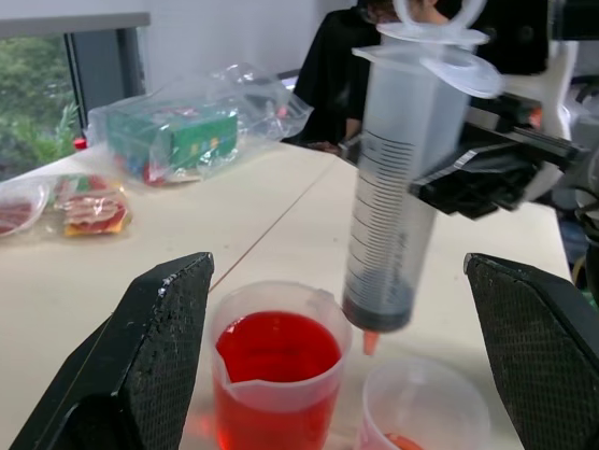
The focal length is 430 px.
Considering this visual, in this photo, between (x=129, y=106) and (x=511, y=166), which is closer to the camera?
(x=511, y=166)

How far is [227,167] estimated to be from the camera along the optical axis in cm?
68.6

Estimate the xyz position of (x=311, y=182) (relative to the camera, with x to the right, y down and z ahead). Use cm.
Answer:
(2.0, -6.6, 67.8)

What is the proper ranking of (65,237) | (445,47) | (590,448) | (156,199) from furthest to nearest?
(156,199), (65,237), (445,47), (590,448)

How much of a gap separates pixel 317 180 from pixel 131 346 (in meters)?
0.637

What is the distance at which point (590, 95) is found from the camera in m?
0.258

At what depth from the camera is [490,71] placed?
6.58 inches

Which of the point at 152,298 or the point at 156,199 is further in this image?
the point at 156,199

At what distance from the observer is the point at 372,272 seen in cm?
20.6

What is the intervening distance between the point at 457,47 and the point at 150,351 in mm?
158

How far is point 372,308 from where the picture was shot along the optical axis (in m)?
0.216

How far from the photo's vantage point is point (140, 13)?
94.3 cm

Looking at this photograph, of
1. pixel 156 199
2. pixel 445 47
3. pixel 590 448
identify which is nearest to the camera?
pixel 590 448

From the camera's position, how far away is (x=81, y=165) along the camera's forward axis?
0.624 meters

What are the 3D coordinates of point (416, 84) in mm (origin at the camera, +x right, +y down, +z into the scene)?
(44, -53, 160)

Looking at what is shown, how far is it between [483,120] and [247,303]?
185 mm

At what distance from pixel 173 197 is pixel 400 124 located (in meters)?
0.472

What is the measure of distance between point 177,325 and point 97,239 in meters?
0.459

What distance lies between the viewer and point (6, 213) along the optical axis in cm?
45.9

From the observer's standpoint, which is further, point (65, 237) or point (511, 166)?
point (65, 237)

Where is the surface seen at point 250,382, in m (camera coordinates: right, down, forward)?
(-0.028, 0.089, 0.235)

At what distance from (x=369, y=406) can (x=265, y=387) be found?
7.6 cm

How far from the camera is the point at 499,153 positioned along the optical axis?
0.186m
